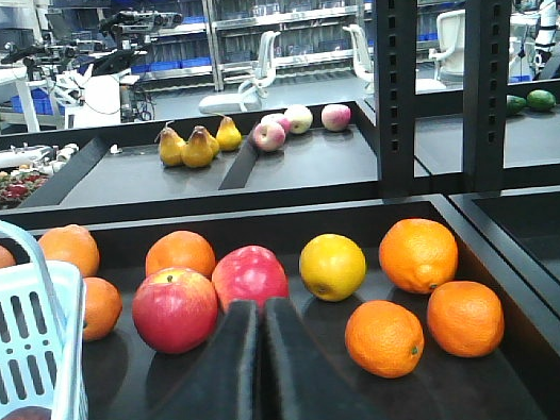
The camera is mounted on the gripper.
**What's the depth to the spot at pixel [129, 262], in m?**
0.827 m.

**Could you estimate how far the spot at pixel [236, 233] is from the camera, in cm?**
81.1 cm.

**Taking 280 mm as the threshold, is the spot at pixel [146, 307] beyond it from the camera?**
Yes.

